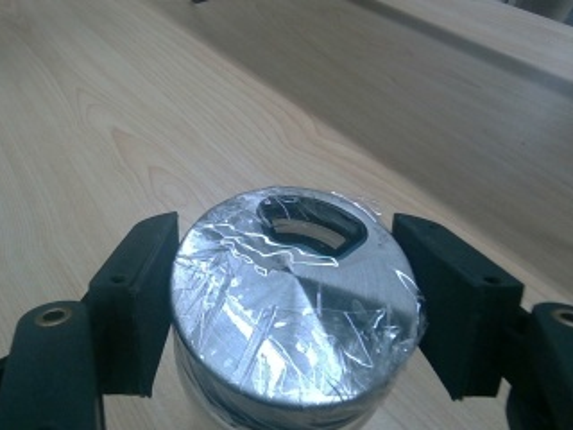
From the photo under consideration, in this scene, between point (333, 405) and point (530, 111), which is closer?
point (333, 405)

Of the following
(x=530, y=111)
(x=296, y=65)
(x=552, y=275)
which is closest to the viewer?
(x=552, y=275)

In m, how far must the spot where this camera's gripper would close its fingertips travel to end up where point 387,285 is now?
0.037

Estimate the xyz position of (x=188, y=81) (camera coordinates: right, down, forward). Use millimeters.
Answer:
(-110, -150, 430)

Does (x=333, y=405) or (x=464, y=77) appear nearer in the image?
(x=333, y=405)

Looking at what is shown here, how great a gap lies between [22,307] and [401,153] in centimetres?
32.4

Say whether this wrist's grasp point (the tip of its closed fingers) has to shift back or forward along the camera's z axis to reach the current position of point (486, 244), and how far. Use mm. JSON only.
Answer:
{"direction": "forward", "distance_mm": 184}

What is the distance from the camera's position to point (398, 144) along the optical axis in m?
0.371

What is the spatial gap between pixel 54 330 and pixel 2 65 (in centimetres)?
53.0

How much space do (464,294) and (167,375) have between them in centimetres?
18.8

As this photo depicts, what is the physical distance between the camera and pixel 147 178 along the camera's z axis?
324mm

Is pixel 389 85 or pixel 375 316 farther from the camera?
pixel 389 85

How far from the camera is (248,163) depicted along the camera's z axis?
1.122 ft

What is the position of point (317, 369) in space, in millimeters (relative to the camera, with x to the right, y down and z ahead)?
(6, 28, 72)

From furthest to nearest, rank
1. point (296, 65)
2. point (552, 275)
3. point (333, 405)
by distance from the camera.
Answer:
point (296, 65) → point (552, 275) → point (333, 405)

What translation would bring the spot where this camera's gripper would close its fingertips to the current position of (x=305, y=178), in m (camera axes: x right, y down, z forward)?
(0.017, -0.038, 0.221)

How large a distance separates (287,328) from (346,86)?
0.398 m

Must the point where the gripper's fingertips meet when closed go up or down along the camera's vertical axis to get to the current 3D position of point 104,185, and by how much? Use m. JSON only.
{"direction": "up", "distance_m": 0.032}

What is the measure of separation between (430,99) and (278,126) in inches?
6.60

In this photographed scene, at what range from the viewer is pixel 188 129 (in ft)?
1.217

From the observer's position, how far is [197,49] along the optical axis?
0.482 m

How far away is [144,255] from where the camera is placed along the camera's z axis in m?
0.077

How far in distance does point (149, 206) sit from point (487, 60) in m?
0.433

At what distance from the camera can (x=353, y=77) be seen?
44.8cm

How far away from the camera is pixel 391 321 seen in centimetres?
8.0

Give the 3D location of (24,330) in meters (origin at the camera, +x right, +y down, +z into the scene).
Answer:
(-0.041, 0.018, 0.057)

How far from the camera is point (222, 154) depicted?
1.145 feet
